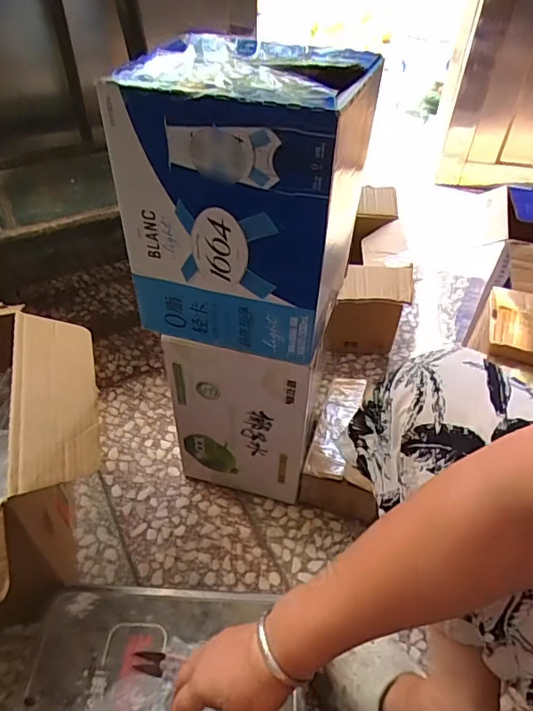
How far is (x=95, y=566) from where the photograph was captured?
721 millimetres

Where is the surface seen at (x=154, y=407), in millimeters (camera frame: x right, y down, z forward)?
(-200, 93, 913)

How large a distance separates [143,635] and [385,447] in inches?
13.79

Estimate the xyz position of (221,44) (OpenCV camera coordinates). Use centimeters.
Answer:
(-4.4, -30.7, 50.7)

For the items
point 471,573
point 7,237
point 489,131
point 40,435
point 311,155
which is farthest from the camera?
point 489,131

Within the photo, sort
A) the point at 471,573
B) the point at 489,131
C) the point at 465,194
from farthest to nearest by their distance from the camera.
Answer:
1. the point at 489,131
2. the point at 465,194
3. the point at 471,573

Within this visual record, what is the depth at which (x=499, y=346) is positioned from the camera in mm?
615

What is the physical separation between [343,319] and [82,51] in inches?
26.88

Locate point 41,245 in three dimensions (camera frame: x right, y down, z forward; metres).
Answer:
(-0.337, -0.164, 0.768)

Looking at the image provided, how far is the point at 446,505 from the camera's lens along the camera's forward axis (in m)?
0.321

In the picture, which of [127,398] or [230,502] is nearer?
[230,502]

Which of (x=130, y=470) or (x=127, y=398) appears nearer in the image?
(x=130, y=470)

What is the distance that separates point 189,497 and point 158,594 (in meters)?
0.199

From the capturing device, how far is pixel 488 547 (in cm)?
30.6

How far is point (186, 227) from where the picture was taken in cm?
48.8

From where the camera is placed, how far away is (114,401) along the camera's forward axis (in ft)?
3.024

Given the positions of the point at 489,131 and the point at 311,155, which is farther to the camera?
the point at 489,131

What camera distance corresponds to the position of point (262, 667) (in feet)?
1.253

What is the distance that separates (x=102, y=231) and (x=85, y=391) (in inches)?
11.90

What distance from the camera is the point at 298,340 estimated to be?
0.548 meters

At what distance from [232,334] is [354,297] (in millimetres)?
330

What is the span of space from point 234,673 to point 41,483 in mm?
261

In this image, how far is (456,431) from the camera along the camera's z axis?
1.304 feet
